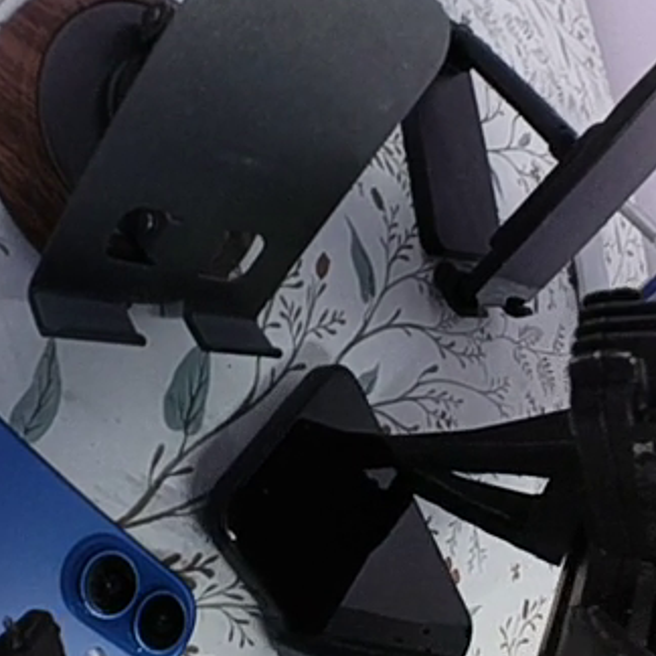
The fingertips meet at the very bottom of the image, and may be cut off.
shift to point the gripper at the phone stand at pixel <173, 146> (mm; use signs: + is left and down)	29, -58
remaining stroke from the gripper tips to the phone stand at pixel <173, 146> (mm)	73
